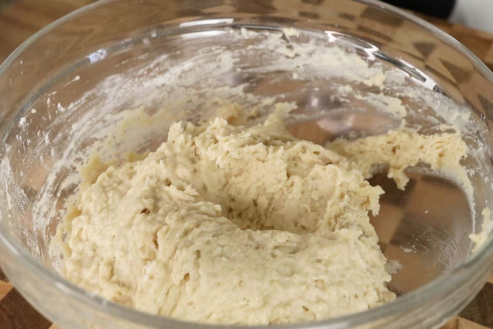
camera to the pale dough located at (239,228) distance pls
Roughly 38.2 cm.
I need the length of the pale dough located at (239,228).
Roughly 18.0 cm.
